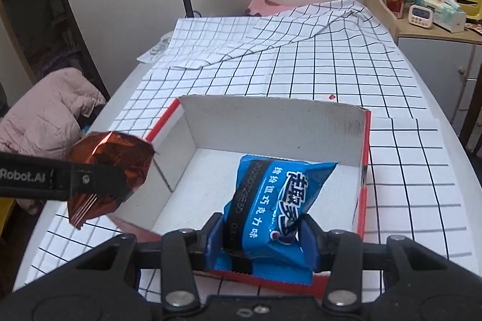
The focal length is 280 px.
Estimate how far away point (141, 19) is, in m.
1.00
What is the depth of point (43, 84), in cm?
86.0
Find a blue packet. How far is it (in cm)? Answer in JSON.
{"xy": [275, 191], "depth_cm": 13.7}
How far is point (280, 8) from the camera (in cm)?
92.9
